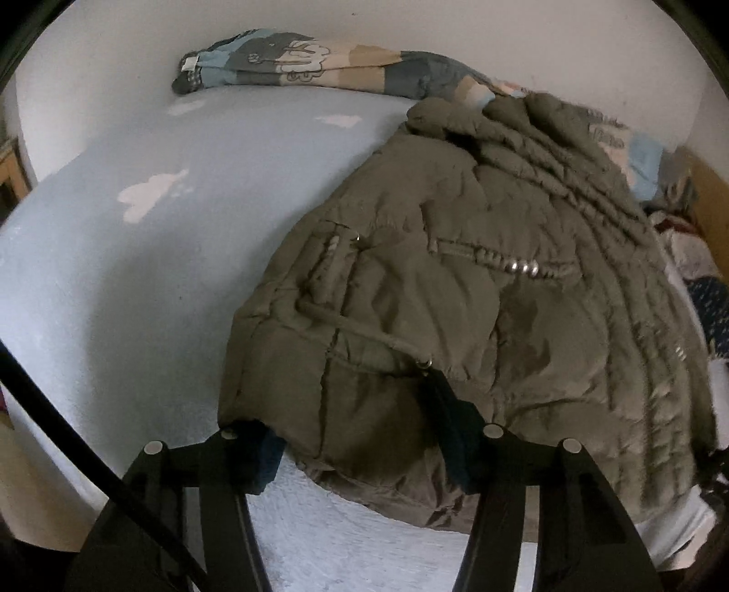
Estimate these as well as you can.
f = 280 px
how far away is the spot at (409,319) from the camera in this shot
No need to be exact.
About 5 inches from the camera.
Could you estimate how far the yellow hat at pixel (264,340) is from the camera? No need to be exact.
No yellow hat in view, so I can't say.
